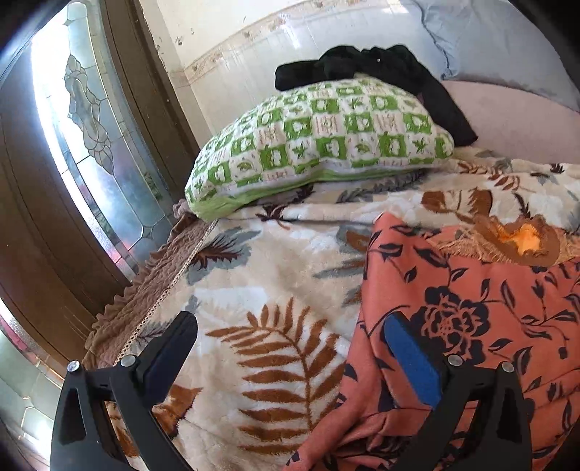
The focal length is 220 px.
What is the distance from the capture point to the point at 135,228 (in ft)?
2.16

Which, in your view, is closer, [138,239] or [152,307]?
[152,307]

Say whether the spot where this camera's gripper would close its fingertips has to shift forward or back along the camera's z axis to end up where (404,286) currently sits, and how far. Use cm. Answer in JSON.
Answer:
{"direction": "forward", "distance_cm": 2.1}

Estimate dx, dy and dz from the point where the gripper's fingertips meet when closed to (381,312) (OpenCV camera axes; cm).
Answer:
(6.5, 1.0, 1.1)

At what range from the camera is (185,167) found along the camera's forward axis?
32.77 inches

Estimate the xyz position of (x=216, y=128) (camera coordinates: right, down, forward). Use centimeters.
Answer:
(-33.4, -55.7, 87.6)

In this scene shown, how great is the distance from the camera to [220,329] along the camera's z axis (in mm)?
221

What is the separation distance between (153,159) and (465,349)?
38.09 inches

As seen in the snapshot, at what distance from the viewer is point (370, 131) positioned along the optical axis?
283mm

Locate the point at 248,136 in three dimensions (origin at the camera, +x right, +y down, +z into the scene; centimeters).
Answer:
(-6.7, -18.7, 33.1)

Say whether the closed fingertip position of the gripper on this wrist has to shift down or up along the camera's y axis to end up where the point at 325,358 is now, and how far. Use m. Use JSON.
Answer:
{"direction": "down", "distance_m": 0.053}

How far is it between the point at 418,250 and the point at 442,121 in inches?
14.14

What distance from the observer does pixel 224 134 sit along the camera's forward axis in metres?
0.38

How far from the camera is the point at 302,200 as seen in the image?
0.39m

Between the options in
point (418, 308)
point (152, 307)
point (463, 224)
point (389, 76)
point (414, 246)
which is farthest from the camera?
point (389, 76)

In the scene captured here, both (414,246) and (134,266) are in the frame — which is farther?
(134,266)

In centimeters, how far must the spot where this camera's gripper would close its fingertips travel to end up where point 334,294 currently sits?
9.8

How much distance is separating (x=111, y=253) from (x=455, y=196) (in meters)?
0.90

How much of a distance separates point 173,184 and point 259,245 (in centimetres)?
68.1

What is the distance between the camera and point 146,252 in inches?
27.51

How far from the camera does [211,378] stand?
0.561 ft

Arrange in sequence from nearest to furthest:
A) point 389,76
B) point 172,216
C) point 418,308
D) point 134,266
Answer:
1. point 418,308
2. point 389,76
3. point 134,266
4. point 172,216

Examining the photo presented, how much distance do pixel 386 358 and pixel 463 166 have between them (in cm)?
41.6

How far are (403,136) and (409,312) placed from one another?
269 mm

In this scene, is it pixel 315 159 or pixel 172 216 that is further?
pixel 172 216

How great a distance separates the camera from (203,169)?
35.7cm

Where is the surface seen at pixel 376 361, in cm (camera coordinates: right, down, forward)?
(5.5, 7.1, 12.0)
